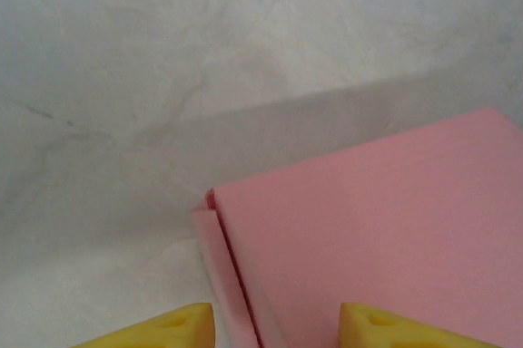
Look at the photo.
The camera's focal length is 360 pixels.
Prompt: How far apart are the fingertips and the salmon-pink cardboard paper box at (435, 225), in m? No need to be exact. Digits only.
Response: 0.07

